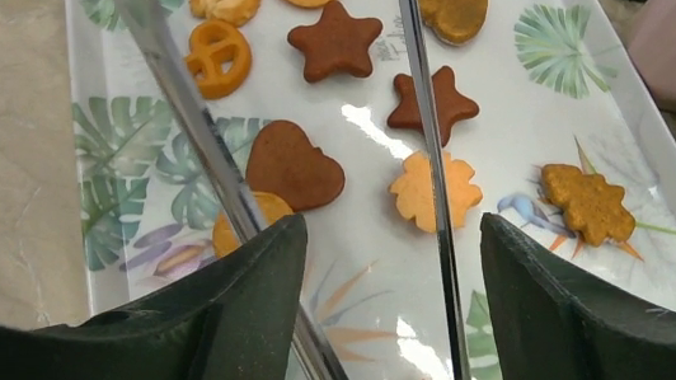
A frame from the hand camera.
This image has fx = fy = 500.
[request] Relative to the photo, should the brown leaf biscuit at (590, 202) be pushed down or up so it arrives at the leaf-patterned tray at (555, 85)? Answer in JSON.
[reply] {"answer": "up"}
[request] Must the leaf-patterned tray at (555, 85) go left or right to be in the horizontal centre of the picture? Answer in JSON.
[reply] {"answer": "left"}
